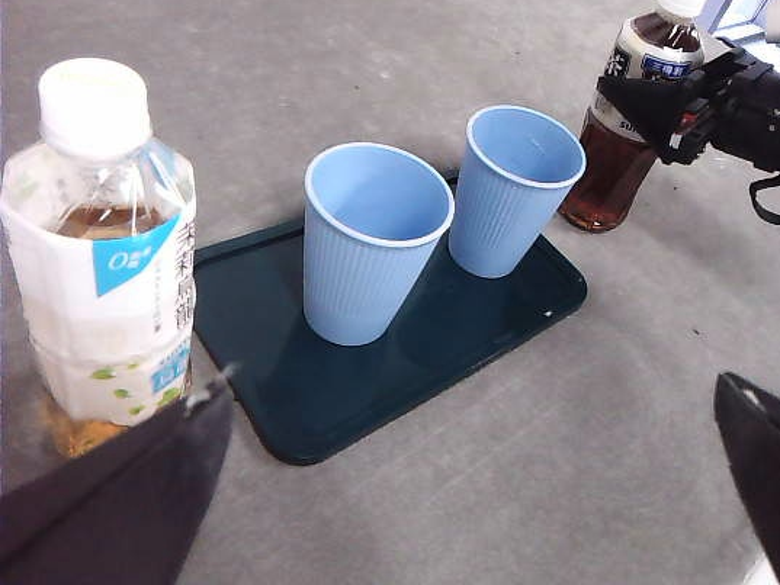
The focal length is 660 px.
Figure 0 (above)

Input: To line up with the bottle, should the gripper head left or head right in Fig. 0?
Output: left
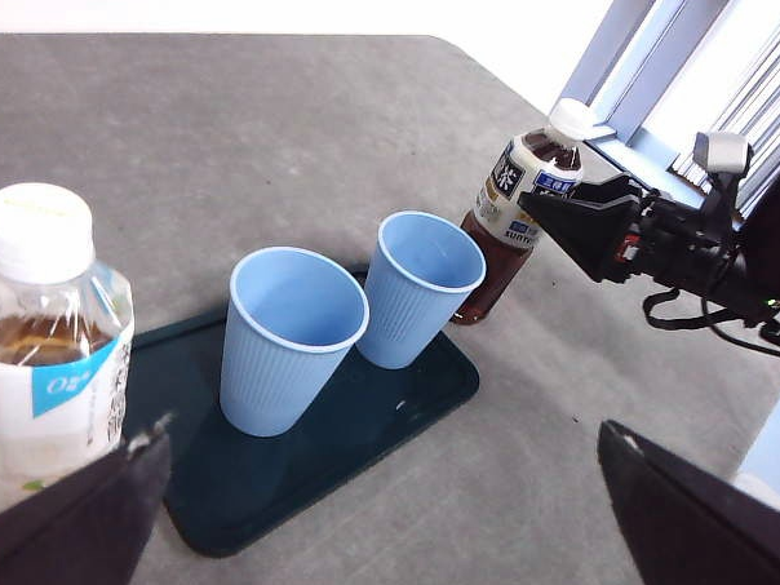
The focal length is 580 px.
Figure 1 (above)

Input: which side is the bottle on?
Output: right
